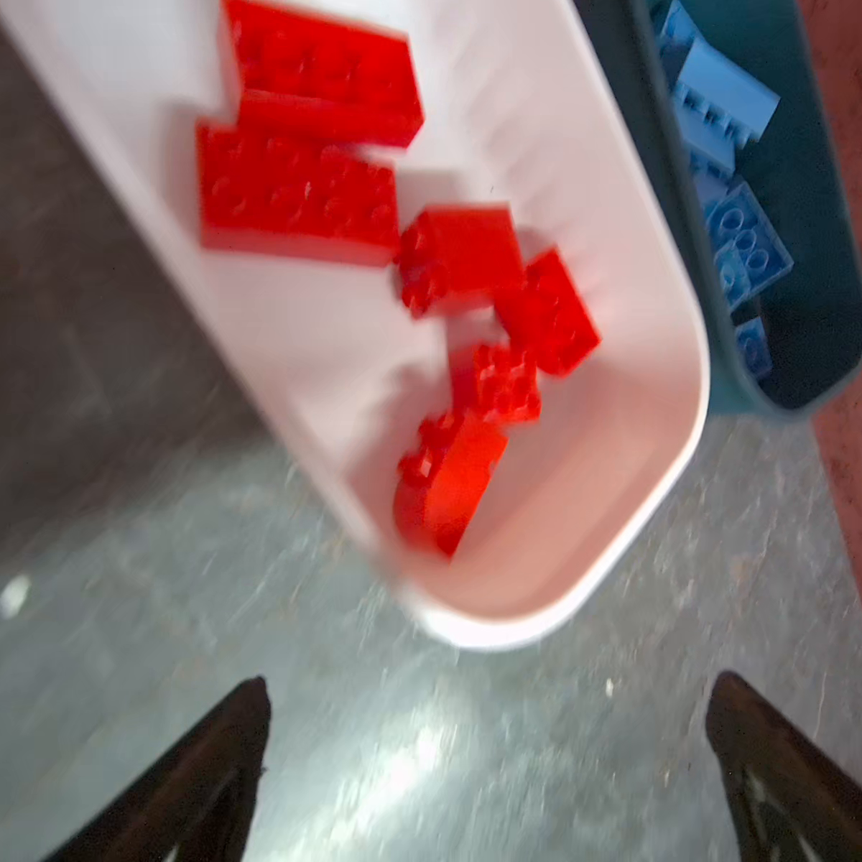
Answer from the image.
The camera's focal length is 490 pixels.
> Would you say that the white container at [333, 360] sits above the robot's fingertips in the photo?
yes
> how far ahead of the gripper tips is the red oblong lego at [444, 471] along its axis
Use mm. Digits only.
80
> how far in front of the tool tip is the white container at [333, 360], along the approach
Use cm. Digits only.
10.9
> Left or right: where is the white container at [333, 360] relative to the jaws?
left
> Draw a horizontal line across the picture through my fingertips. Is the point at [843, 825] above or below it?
below
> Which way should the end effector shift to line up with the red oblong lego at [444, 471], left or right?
left
